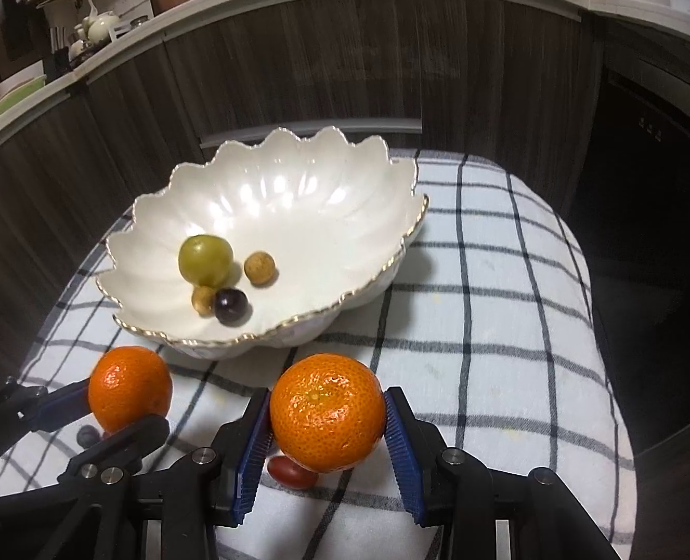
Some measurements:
Question: For this image, determine the depth of point (412, 310). In centimeters, please. A rough figure will do. Just the number.
Answer: 23

Question: Tell me if point (321, 65) is farther away than point (132, 467). True or false?
Answer: true

Question: I wonder if point (343, 368) is further away from the camera than point (145, 149). True or false?
Answer: false

Question: What's the range from the camera to point (348, 44) (centimeters)? A rough figure will do. Just the number.
Answer: 53

Question: What's the z-distance of point (141, 397) from the camera (centimeters)? A rough figure will do. Just the number.
Answer: 11

Question: Distance from point (145, 149) to point (141, 397) (centimeters)? A rough figure will do. Just the number.
Answer: 96

